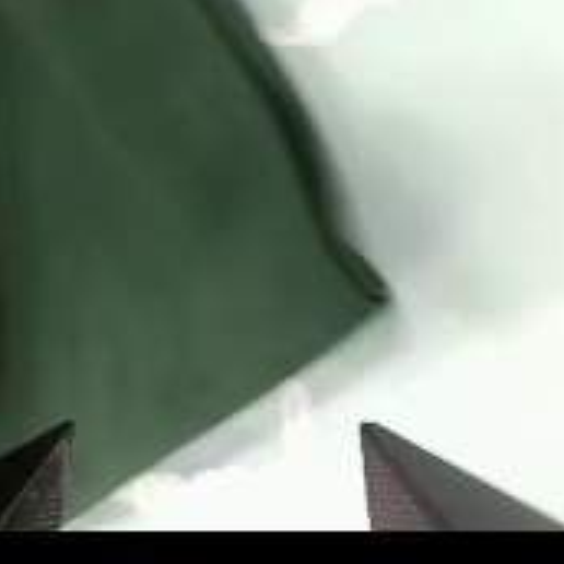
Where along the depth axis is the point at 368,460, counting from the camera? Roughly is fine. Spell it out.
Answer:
Nineteen centimetres
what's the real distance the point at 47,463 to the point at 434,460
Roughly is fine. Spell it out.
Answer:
Nine centimetres
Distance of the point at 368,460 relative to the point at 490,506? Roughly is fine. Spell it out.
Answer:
Five centimetres
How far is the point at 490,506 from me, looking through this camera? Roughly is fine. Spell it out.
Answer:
Fifteen centimetres
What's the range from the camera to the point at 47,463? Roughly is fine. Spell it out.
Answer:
Sixteen centimetres
